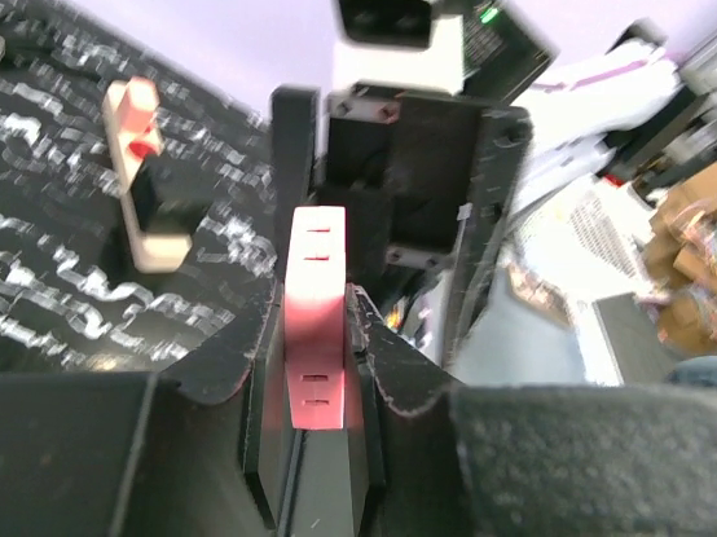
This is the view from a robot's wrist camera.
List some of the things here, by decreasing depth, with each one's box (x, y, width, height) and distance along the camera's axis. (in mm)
black plastic part: [129, 154, 85, 82], 456 mm
black plastic part: [610, 18, 58, 34], 444 mm
black plastic part: [325, 116, 68, 72], 226 mm
black plastic part: [384, 93, 107, 161], 216 mm
black plastic part: [441, 107, 92, 260], 202 mm

